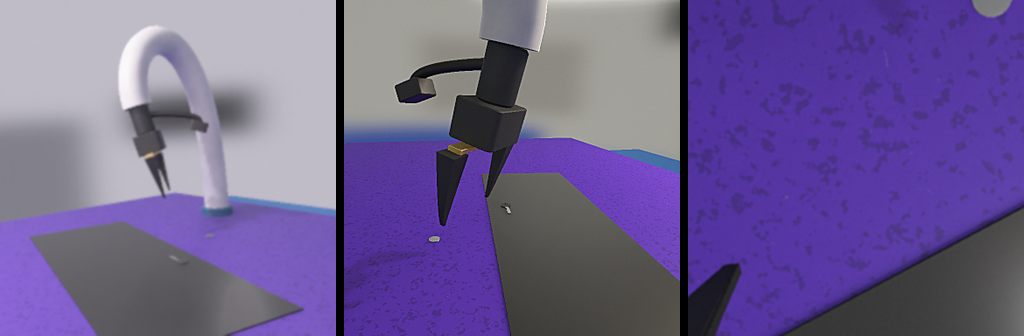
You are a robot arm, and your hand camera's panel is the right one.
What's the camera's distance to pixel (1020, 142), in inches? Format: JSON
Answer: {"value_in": 9.1}
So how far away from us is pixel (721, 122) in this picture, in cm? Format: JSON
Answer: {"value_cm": 24.8}
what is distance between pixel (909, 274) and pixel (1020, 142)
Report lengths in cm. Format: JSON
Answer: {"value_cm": 9.5}
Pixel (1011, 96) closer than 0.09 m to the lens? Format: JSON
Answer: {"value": false}
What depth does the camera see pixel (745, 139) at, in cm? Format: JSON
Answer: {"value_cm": 24.9}
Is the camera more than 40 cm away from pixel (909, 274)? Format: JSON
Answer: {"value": false}
